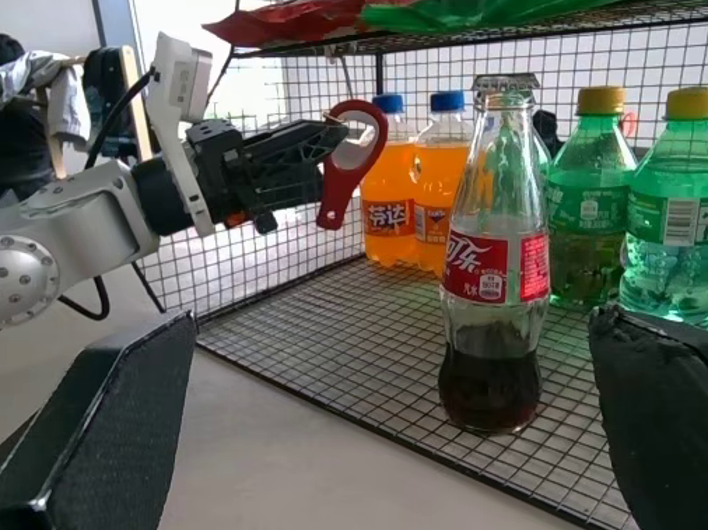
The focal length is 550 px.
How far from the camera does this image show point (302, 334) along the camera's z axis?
16.32 inches

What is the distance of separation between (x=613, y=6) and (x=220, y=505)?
28.8 centimetres

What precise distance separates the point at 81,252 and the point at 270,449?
0.501ft

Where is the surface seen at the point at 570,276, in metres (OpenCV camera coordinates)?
(0.158, 0.008, 0.410)

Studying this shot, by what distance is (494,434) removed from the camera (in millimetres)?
297

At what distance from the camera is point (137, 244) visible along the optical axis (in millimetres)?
333

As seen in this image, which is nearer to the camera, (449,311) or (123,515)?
(123,515)

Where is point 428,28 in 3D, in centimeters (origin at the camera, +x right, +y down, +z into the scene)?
(3.8, -12.1, 28.6)

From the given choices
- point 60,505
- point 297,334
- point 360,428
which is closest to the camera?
point 60,505

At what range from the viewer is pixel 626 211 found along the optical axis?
1.258 ft

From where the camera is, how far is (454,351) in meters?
0.30

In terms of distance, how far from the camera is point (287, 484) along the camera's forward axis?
0.894ft

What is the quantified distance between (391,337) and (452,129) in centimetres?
18.3

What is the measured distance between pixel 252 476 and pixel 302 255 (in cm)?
33.3

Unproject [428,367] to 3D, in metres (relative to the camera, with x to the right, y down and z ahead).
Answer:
(0.049, 0.067, 0.365)

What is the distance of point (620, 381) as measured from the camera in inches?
3.51

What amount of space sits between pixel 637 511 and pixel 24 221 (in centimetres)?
31.2

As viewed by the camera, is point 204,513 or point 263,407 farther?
point 263,407

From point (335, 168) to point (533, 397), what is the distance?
18.8 cm

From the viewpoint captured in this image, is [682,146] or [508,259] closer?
[508,259]

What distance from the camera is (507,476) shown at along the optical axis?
0.27 metres

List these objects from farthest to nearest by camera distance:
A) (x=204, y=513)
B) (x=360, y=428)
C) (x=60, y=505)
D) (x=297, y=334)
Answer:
1. (x=297, y=334)
2. (x=360, y=428)
3. (x=204, y=513)
4. (x=60, y=505)

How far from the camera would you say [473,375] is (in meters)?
0.29
